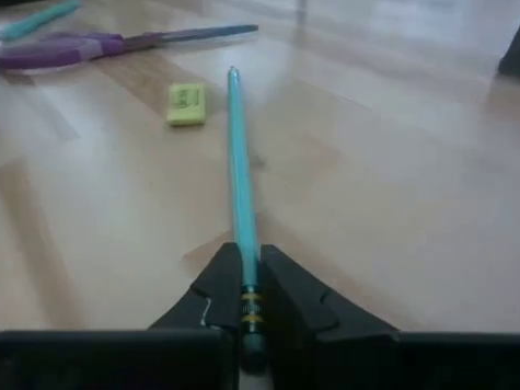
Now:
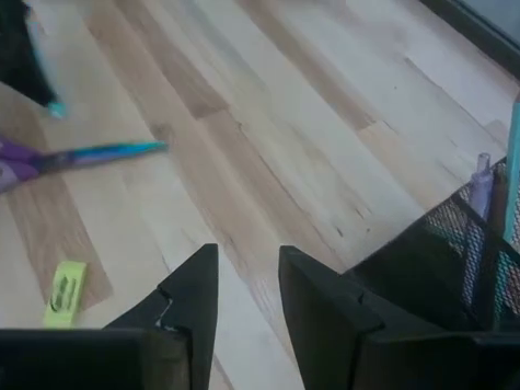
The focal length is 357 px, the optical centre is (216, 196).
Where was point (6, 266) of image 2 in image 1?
[106, 102]
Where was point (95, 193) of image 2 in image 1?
[195, 56]
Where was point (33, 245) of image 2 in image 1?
[136, 87]
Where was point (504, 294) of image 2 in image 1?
out of view
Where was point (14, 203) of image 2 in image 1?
[106, 69]
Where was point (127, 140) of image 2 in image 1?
[214, 32]
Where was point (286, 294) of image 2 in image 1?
on the gripper
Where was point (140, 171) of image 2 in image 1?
[237, 43]
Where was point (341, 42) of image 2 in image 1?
out of view
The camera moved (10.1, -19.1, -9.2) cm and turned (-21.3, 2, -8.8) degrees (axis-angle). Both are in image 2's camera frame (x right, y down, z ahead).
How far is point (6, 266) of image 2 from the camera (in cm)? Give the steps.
Same point in image 1: (106, 102)
Lens distortion: small
With the camera's turn undone = (106, 102) rotated by (21.3, -2, 8.8) degrees = (98, -88)
Disparity in y = -88 − 266 = -354 px
Pixels from centre = -88 − 196 = -284 px
Depth = (focal length × move down − pixels from centre × move ahead) ÷ disparity = (357 × (-19.1) − (-284) × (-9.2)) ÷ (-354) = (-6818.7 − 2612.8) ÷ (-354) = -9431.5 ÷ (-354) = 26.6 cm
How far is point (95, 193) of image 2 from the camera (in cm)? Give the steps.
Same point in image 1: (195, 56)
Lens distortion: small
With the camera's turn undone = (195, 56) rotated by (21.3, -2, 8.8) degrees = (215, -137)
Disparity in y = -137 − 193 = -330 px
Pixels from centre = -137 − 196 = -333 px
Depth = (focal length × move down − pixels from centre × move ahead) ÷ disparity = (357 × (-19.1) − (-333) × (-9.2)) ÷ (-330) = (-6818.7 − 3063.6) ÷ (-330) = -9882.3 ÷ (-330) = 29.9 cm
